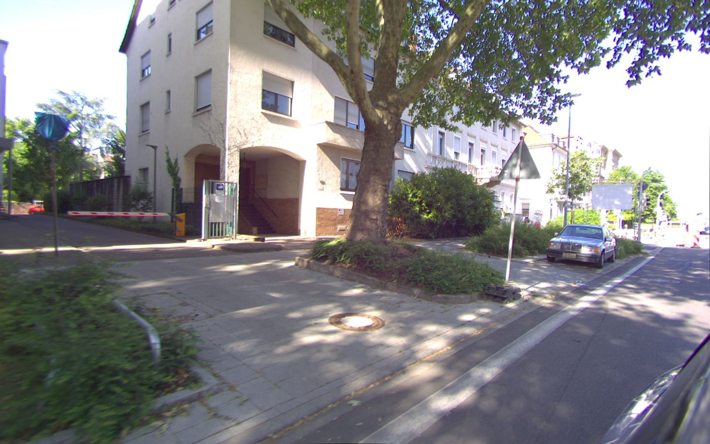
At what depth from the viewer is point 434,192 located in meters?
18.8

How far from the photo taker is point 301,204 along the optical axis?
18.5m

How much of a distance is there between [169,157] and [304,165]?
23.8 feet

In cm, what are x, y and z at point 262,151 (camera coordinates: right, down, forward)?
(-456, -329, 1910)

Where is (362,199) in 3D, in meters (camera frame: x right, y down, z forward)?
(0.29, -0.39, 8.45)

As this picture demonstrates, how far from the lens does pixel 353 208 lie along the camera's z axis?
28.3 ft

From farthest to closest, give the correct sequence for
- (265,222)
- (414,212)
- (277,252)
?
(265,222), (414,212), (277,252)

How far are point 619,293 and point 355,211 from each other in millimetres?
5860

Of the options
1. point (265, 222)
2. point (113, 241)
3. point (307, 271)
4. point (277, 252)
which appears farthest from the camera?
point (265, 222)

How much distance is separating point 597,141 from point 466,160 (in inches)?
2160

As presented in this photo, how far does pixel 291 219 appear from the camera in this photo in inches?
761

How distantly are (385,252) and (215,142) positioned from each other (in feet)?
36.3

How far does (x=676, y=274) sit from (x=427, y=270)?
30.4 ft

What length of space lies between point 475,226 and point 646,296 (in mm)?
15514

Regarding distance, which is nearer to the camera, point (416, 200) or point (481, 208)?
point (416, 200)

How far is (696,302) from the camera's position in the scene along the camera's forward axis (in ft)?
22.9

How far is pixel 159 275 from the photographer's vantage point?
7.09 metres

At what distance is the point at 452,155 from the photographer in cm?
2897

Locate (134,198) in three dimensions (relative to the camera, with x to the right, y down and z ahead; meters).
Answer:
(-11.13, -0.97, 18.89)

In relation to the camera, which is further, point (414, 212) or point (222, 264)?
point (414, 212)

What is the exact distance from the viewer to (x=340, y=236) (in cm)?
867

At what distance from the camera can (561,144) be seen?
50.0 m

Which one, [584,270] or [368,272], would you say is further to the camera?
[584,270]
